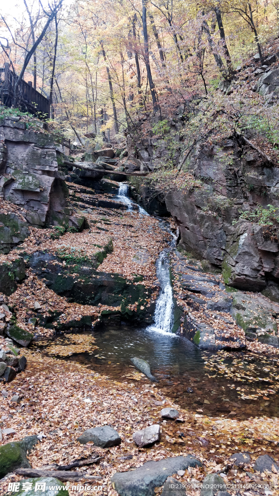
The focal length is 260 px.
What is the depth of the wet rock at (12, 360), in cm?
582.8
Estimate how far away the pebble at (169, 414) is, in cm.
481.2
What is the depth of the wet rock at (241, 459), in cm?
367.4
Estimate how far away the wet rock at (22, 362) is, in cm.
613.3
